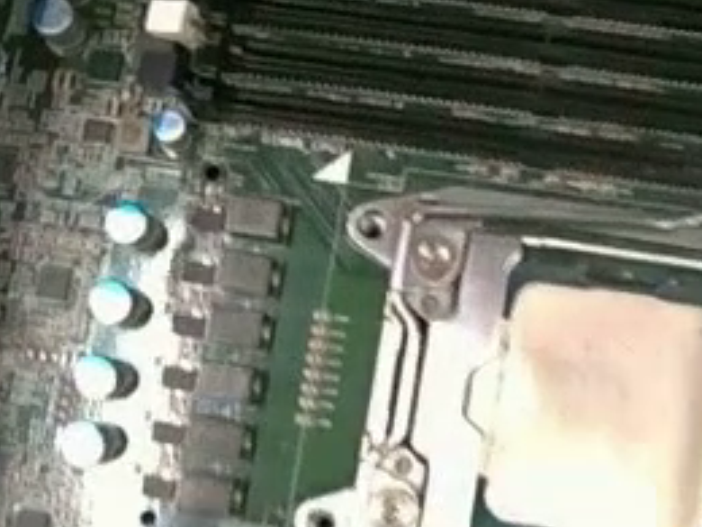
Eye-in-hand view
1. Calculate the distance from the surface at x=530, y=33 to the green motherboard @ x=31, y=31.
approximately 100 mm
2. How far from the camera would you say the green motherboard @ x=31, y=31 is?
approximately 218 mm
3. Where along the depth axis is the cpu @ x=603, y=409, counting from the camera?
approximately 189 mm
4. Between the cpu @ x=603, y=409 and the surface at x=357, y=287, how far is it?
approximately 50 mm
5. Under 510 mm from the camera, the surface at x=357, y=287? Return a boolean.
true
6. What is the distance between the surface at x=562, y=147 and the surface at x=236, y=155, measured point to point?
approximately 63 mm
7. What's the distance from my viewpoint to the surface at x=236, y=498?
approximately 198 mm
